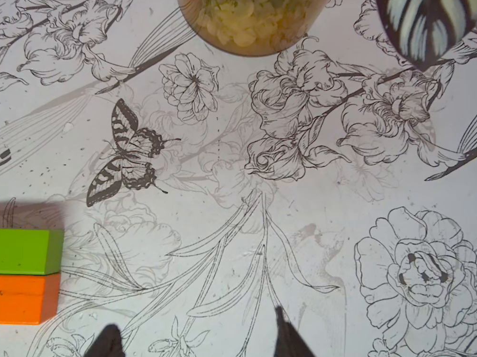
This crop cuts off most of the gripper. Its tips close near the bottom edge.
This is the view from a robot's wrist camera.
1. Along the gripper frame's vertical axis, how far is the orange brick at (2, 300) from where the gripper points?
9.0 cm down.
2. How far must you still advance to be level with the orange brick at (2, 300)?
About 9.3 cm.
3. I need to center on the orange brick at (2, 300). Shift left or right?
Left.
